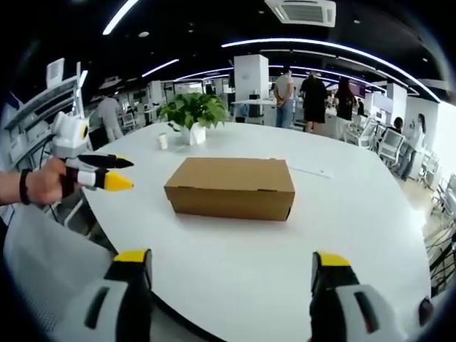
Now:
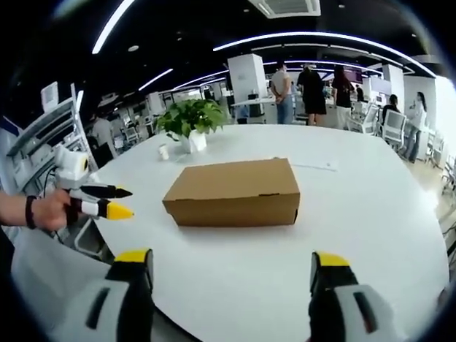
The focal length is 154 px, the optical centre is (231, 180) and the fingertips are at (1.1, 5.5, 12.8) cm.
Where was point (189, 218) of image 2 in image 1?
[188, 205]
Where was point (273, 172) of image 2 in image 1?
[271, 171]
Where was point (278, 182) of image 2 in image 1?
[275, 180]
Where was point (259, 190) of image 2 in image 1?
[257, 186]
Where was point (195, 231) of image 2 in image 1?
[193, 219]
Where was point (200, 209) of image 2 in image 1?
[200, 198]
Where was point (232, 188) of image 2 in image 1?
[232, 181]
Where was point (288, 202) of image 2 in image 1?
[283, 199]
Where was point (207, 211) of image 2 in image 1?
[207, 200]
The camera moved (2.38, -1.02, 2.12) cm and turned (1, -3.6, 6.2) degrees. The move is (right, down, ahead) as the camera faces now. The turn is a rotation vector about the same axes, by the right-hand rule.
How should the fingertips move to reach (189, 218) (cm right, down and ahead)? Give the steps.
Match in image 1: (188, 205)
Lens distortion: small
Without the rotation = (188, 205) rotated by (-1, 3.6, -6.2) degrees = (201, 211)
Disparity in x = 201 - 189 = 12 px
Pixels from centre = 201 - 231 = -30 px
Depth = (focal length * move right - pixels from centre * move ahead) / disparity = (154 * 2.38 - (-30) * 2.12) / 12 = (366.52 - (-63.6)) / 12 = 430.12 / 12 = 35.8 cm
Right of the camera ≈ -10.2 cm
Down from the camera ≈ 9.1 cm
From the fingertips = (right, down, depth) - fingertips = (-10.2, 9.1, 35.8) - (1.1, 5.5, 12.8) = (-11.3, 3.6, 23.0) cm
Is that point where the fingertips would close? no
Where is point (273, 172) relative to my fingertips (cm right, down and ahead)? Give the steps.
Match in image 1: (271, 171)
Lens distortion: small
Without the rotation = (271, 171) rotated by (-1, 3.6, -6.2) degrees = (280, 169)
Disparity in x = 280 - 273 = 7 px, too small to triangulate
Depth by eye ≈ 33.9 cm
Right of the camera ≈ 9.7 cm
Down from the camera ≈ -1.8 cm
From the fingertips = (right, down, depth) - fingertips = (9.7, -1.8, 33.9) - (1.1, 5.5, 12.8) = (8.6, -7.3, 21.1) cm
Is that point where the fingertips would close? no
